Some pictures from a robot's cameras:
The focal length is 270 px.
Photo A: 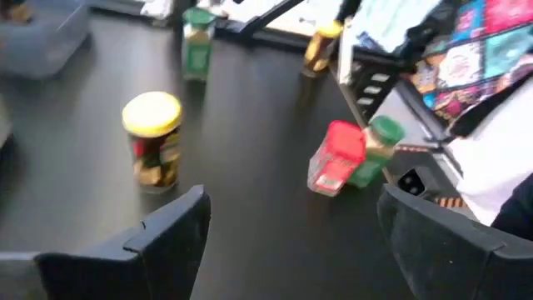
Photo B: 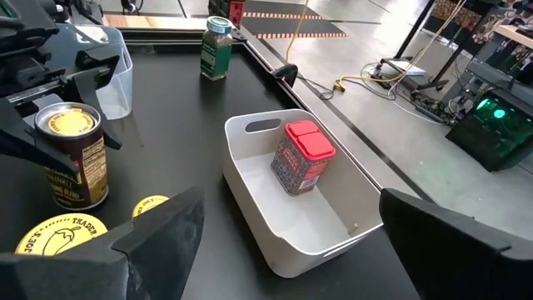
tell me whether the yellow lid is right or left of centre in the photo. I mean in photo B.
Left

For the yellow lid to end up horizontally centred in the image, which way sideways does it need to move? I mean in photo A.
Right

